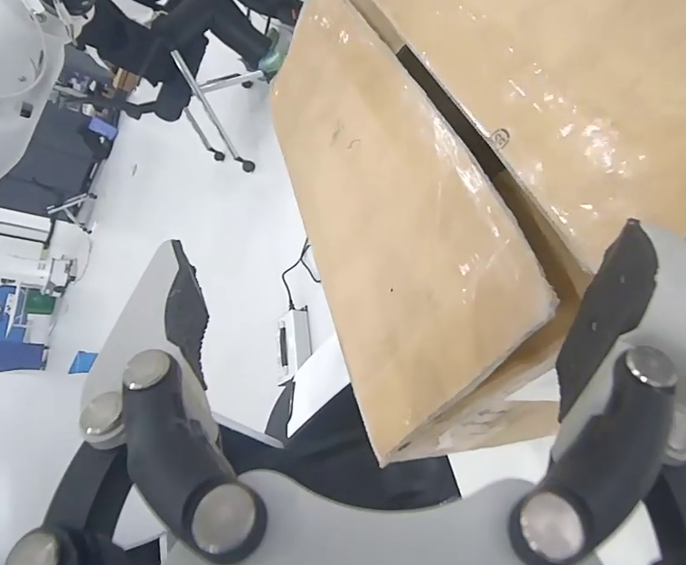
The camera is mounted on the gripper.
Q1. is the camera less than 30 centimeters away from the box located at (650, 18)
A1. Yes

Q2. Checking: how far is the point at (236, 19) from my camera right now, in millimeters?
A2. Approximately 1897 millimeters

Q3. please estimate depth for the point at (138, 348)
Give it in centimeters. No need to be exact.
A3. Approximately 9 centimeters

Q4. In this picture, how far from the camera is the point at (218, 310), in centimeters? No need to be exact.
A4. Approximately 212 centimeters

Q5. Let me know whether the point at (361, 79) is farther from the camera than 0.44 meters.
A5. No

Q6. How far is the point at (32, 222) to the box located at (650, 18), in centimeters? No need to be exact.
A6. Approximately 480 centimeters

